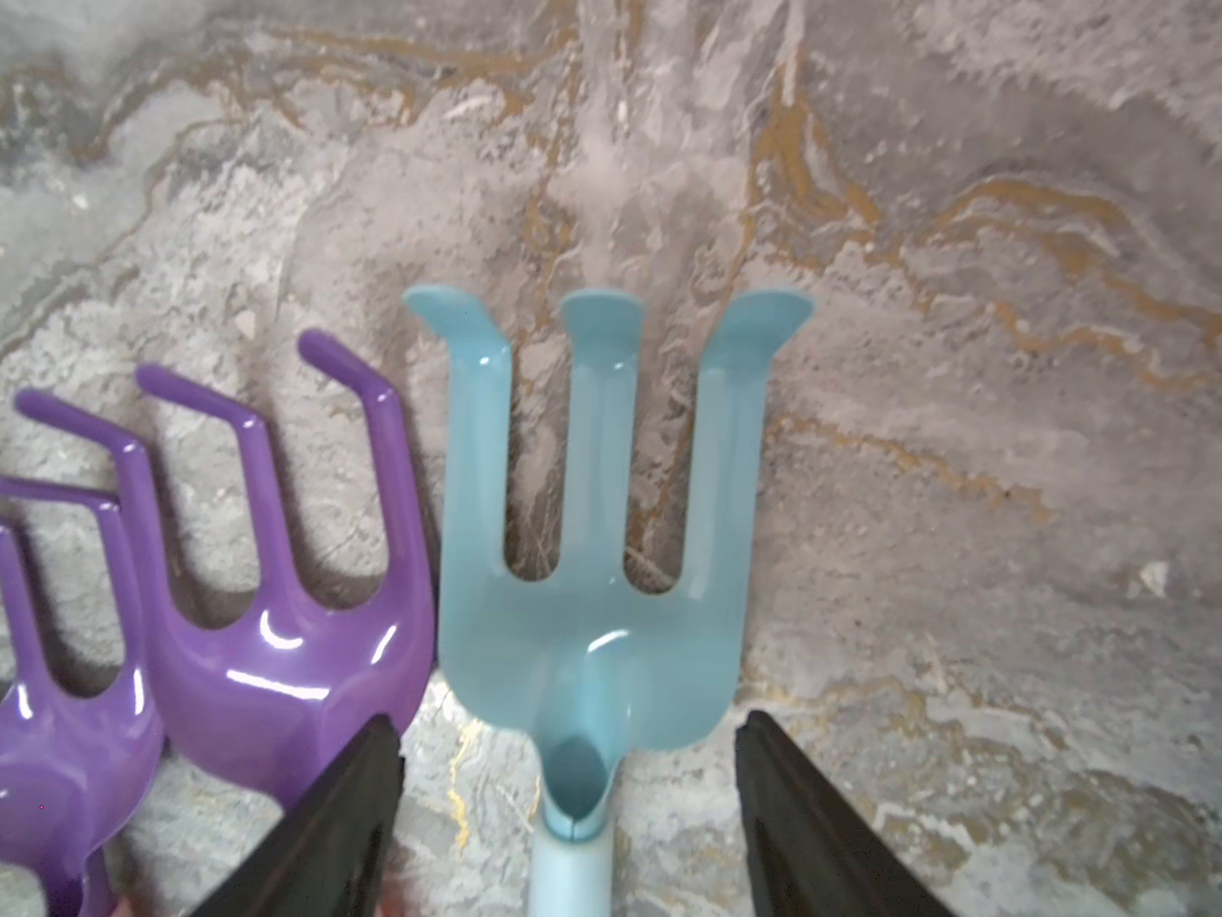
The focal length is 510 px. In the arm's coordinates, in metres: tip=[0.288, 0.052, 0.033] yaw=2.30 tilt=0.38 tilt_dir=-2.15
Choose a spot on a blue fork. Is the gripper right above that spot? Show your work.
Blue fork: pixel (585, 571)
Where the gripper would land: (584, 692)
Gap right in the picture ≈ 0.000 m
Gap up in the picture ≈ 0.024 m
Picture right, in the arm's axes = (cos(yaw), sin(yaw)) = (cos(2.30), sin(2.30)) = (-0.666, 0.746)
Picture up, in the arm's axes = (-sin(yaw), cos(yaw)) = (-0.746, -0.666)
Move = gap right · picture right + gap up · picture up = 0.000 · (-0.666, 0.746) + 0.024 · (-0.746, -0.666) = (-0.018, -0.016) m
Goal = tip + move = (0.288, 0.052) + (-0.018, -0.016) = (0.270, 0.036) m
Length of the move = √((-0.018)² + (-0.016)²) = 0.024 m
Lined up (within 0.02 m)? 0.024 ≥ 0.02, so no
